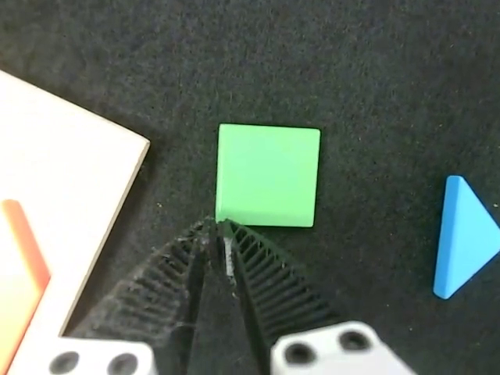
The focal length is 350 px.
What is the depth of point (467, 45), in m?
0.14
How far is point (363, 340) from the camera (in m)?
0.08
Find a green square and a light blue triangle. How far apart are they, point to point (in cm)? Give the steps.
Green square: pixel (269, 175), depth ~ 12.8 cm
Light blue triangle: pixel (458, 236), depth ~ 13.6 cm
Gap across the image ~ 7.6 cm
Depth gap = 13.6 - 12.8 = 0.8 cm
Total distance = sqrt(gap across the image**2 + depth gap**2) = sqrt(7.6**2 + 0.8**2) = 7.6 cm
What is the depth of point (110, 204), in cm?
12.9
